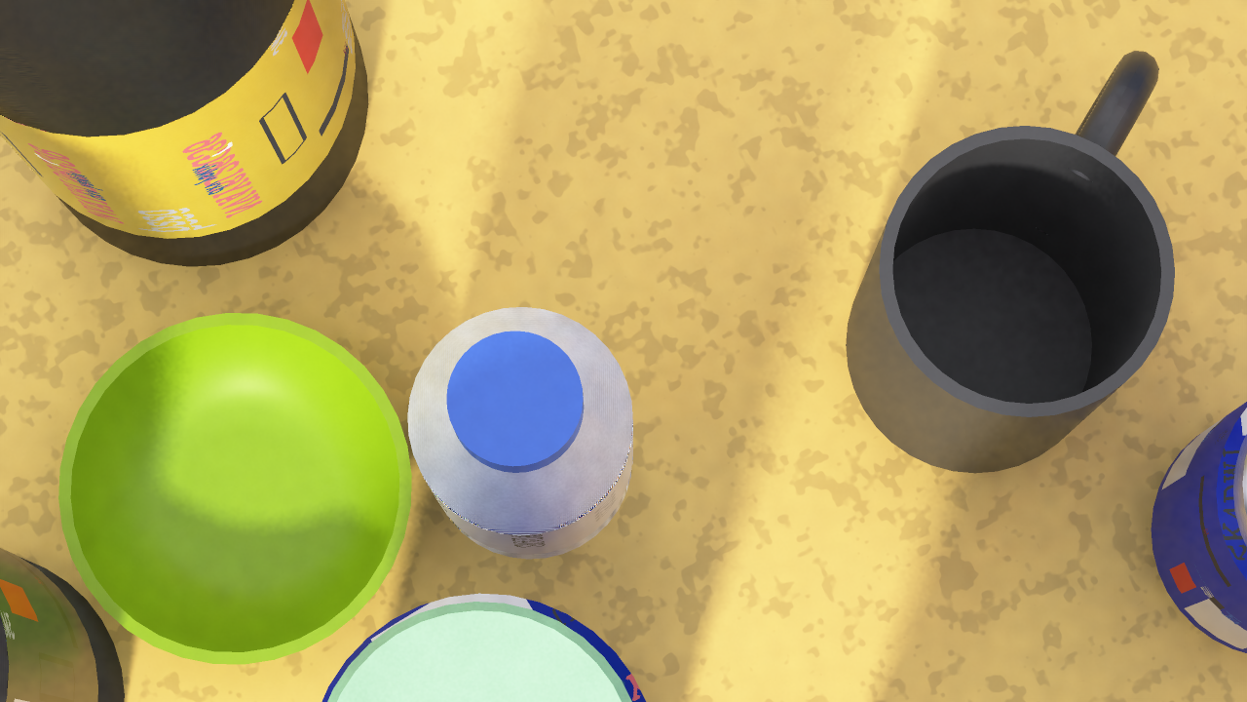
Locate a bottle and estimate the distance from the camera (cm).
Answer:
(523,431), 69.5 cm

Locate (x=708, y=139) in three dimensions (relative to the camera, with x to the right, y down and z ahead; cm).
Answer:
(2.2, -5.4, 81.9)

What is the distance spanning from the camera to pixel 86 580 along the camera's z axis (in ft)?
2.549

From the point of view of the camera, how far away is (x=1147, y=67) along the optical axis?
0.731 meters

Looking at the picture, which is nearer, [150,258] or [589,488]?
[589,488]

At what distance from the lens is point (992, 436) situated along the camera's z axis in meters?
0.733

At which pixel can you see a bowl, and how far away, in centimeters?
(235, 488), 80.2 centimeters

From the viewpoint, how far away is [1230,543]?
0.706 meters

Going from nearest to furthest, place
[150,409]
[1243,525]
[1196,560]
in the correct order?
[1243,525], [1196,560], [150,409]

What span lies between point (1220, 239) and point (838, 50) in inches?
4.32

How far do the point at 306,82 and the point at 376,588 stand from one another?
134 mm

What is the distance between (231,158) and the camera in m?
0.712

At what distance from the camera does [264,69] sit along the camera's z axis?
0.672 meters

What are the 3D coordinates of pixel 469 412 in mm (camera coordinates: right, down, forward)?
(-34, 14, 696)

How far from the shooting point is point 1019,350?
2.646 ft

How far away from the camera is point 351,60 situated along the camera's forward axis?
770 millimetres

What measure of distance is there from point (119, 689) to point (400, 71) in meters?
0.174

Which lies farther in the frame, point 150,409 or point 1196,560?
point 150,409

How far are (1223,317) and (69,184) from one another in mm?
295
